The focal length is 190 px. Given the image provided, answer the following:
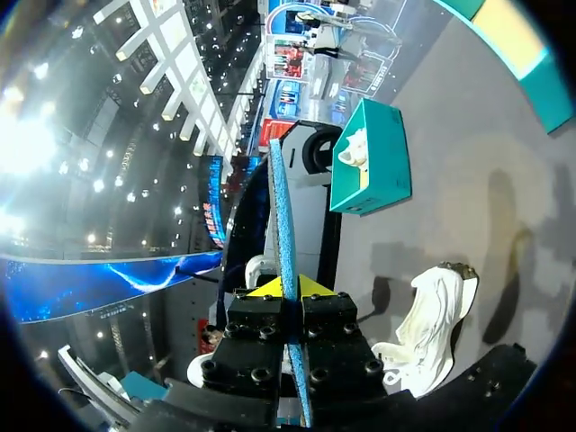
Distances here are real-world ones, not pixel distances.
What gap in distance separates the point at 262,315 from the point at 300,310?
2.4 centimetres

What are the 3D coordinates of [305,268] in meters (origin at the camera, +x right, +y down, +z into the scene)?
(0.196, 0.884, 2.648)

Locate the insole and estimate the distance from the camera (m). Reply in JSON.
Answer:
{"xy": [283, 226], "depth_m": 0.102}

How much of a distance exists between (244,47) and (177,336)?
38.789ft

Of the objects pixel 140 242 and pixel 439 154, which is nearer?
pixel 439 154

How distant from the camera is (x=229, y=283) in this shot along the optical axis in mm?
2650

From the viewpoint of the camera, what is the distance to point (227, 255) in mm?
2716

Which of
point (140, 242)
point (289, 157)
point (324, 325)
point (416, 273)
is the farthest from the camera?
point (140, 242)

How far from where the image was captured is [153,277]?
4.808 meters

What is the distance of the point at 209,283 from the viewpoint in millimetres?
5891

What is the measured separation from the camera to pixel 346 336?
0.218 feet

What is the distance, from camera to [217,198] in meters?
6.193

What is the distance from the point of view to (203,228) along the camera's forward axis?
6.369 meters

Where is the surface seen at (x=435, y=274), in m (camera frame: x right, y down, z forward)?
(0.227, 0.106, 0.226)

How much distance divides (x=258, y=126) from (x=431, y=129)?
7107 millimetres

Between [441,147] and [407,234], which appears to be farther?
[407,234]

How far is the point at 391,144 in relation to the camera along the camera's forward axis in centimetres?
46.4

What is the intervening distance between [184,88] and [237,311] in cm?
735.8
